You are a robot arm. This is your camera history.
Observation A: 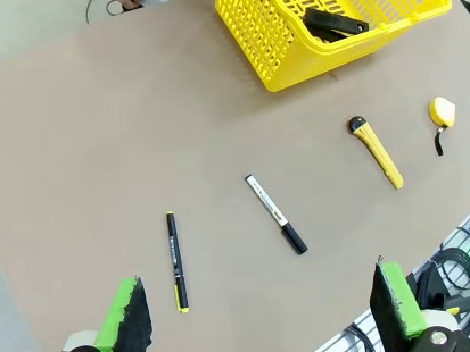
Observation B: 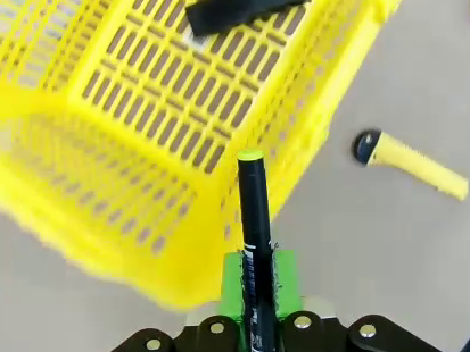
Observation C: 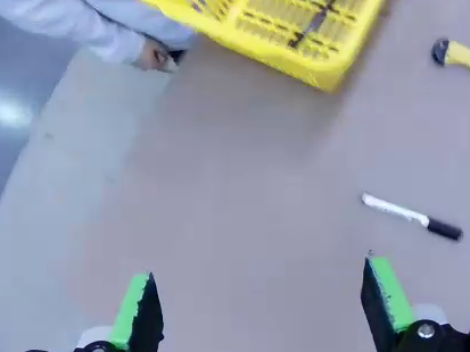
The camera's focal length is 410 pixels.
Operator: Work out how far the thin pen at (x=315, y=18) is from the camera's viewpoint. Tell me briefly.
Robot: Around 21.2 inches.
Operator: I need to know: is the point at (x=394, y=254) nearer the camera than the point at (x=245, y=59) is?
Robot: Yes.
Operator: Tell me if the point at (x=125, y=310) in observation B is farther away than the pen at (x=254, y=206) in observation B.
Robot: Yes.
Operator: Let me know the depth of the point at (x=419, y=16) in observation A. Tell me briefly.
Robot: Roughly 21.3 inches.
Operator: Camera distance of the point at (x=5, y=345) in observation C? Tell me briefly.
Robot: Looks like 66.7 inches.
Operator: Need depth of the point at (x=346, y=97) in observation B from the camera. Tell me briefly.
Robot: Roughly 16.0 inches.
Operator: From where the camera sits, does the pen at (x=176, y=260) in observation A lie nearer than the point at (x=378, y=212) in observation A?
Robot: Yes.
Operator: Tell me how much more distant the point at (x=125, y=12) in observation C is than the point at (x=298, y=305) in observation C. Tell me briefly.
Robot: Just about 7.9 inches.
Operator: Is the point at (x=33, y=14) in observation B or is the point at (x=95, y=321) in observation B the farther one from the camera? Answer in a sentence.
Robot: The point at (x=95, y=321) in observation B sits farther back.
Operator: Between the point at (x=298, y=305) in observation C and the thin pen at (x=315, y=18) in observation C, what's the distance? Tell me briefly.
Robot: Best guess: 15.2 inches.
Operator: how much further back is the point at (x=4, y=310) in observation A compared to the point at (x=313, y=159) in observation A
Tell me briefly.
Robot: About 20.6 inches.
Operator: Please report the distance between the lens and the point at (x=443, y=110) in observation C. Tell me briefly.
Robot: About 19.1 inches from the camera.
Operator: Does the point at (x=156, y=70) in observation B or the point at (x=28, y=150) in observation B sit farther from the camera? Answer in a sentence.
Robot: The point at (x=156, y=70) in observation B is more distant.
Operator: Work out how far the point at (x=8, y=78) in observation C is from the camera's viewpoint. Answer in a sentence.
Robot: Its depth is about 74.9 inches.
